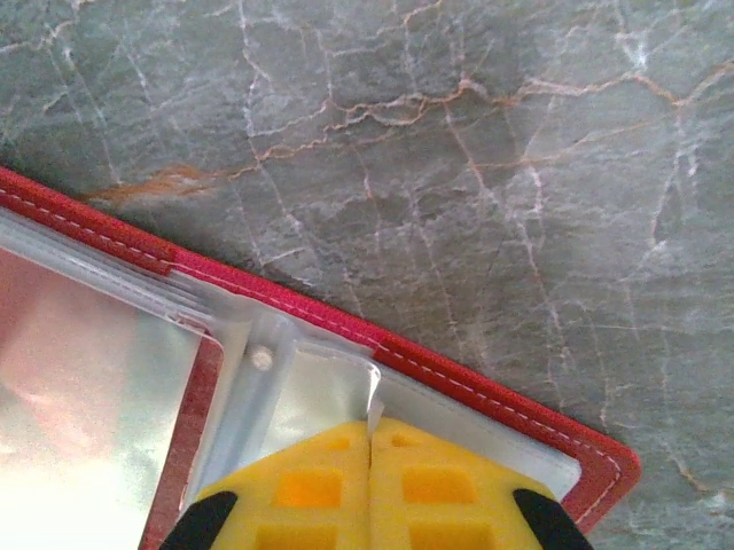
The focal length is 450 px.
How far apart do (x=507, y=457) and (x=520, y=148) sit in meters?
0.062

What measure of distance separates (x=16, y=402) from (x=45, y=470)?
19 mm

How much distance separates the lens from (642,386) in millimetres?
87

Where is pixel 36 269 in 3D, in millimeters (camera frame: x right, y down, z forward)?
(-67, 0, 88)

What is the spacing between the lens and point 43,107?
0.083 meters

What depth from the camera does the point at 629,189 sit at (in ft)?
0.245

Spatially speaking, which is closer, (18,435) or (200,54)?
(200,54)

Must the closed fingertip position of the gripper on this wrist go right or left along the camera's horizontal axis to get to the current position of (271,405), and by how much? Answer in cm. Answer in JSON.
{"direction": "left", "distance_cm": 2.1}

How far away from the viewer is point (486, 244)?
0.081m

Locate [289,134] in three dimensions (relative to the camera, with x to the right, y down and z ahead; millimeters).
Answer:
(-14, -24, 79)

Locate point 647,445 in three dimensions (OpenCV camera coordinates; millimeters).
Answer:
(57, 36, 91)

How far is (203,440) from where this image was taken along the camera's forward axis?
0.322 feet

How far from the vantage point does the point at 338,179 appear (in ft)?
0.264

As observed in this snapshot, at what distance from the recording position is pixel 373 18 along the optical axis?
0.232 ft

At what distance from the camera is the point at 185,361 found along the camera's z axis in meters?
0.092

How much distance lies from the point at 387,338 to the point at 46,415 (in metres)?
0.080

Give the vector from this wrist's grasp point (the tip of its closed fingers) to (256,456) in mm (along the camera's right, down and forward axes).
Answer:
(-26, 6, 5)

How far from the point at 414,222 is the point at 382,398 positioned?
0.036 metres

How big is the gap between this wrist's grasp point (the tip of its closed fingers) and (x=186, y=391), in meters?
0.041

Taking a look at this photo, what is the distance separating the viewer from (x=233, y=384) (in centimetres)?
9.3

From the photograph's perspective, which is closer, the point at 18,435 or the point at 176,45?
the point at 176,45

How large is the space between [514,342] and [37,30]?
10.3 centimetres

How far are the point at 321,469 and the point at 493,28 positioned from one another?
0.074m

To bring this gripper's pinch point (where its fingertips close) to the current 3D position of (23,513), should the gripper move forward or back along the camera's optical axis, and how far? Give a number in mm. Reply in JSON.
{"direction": "forward", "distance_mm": 19}

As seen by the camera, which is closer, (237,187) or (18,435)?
(237,187)
